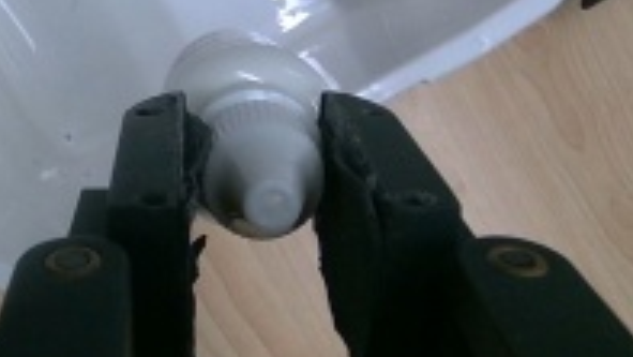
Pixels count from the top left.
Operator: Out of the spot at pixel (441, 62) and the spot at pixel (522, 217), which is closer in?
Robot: the spot at pixel (441, 62)
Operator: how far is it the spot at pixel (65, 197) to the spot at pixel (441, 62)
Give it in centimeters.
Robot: 17.7 centimeters
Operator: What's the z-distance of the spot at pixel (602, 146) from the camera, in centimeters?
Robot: 34.4 centimeters
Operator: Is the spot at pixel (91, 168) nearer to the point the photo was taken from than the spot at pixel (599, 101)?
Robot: yes
